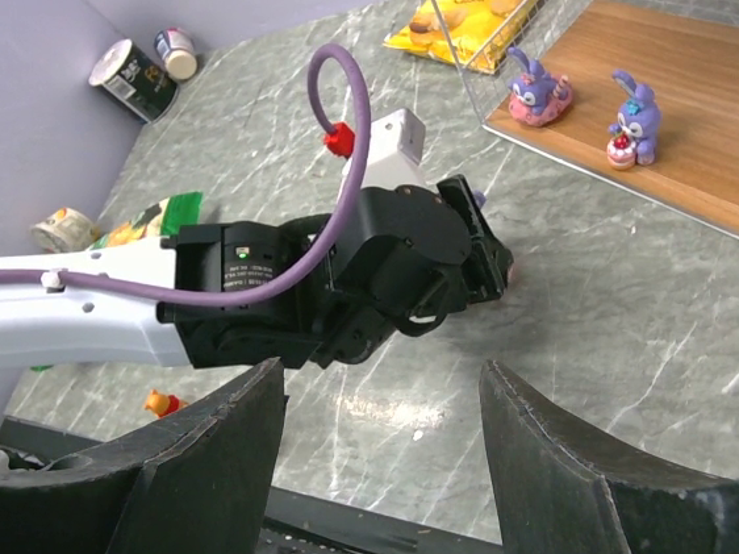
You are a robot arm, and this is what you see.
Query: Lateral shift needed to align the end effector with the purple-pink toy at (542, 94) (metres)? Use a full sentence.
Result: The arm's lateral step to align the jaws with the purple-pink toy at (542, 94) is 0.140 m to the right.
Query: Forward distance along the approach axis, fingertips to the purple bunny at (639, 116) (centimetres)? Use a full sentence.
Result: Measured along the approach axis, the fingertips are short of the purple bunny at (639, 116) by 31.6 cm.
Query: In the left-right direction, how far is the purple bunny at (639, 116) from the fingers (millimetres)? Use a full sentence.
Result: Measured sideways from the fingers, the position of the purple bunny at (639, 116) is 202 mm to the right.
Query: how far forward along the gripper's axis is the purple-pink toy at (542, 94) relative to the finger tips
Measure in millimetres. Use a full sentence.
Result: The forward offset of the purple-pink toy at (542, 94) from the gripper's fingertips along the approach axis is 396 mm.
